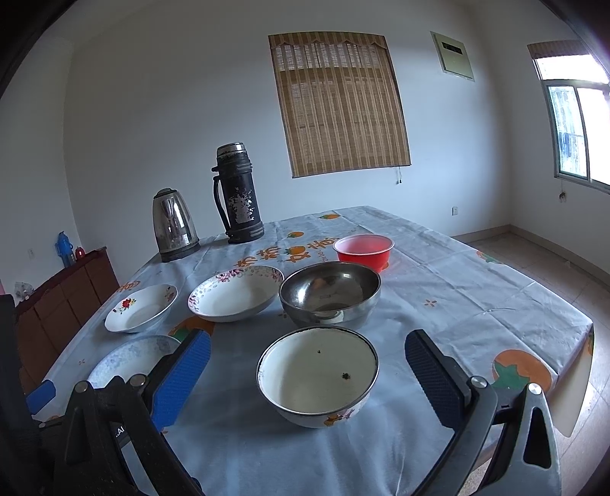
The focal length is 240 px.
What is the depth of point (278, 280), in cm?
41.7
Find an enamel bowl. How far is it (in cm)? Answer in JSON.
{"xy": [318, 374], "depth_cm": 23.0}
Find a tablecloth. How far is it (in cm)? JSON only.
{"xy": [476, 289], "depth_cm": 31.0}
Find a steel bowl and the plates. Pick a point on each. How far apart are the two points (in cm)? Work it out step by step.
Steel bowl: at (329, 293), depth: about 31.2 cm
Plates: at (236, 292), depth: about 43.5 cm
Difference across the image: about 16.6 cm
Depth difference = 43.5 - 31.2 = 12.3 cm
Straight-line distance = sqrt(difference across the image^2 + depth difference^2) = sqrt(16.6^2 + 12.3^2) = 20.7 cm
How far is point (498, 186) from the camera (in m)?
2.211
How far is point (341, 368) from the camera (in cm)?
22.9
